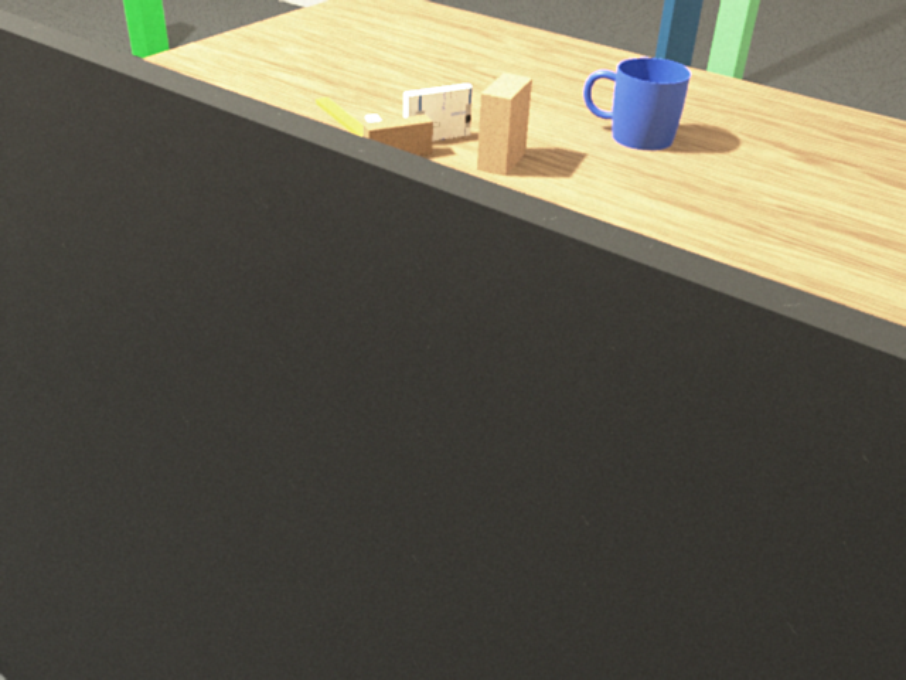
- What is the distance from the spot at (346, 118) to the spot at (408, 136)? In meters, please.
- 0.13 metres
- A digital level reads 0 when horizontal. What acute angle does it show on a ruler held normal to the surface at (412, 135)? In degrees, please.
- 0°
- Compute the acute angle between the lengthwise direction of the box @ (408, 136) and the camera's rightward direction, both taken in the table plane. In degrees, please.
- 23°
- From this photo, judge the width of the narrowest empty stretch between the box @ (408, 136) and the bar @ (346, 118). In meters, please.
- 0.02 metres
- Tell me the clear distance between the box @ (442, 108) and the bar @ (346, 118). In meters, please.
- 0.03 metres
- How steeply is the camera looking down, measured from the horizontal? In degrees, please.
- 36°
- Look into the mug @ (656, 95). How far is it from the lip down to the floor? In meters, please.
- 0.08 metres
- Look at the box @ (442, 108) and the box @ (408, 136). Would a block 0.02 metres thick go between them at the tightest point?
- no
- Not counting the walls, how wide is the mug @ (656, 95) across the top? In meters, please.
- 0.08 metres
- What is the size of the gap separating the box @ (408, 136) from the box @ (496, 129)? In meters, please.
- 0.06 metres
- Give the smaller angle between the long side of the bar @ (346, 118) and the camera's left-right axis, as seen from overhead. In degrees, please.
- 58°
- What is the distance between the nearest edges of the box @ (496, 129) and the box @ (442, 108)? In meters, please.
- 0.05 metres
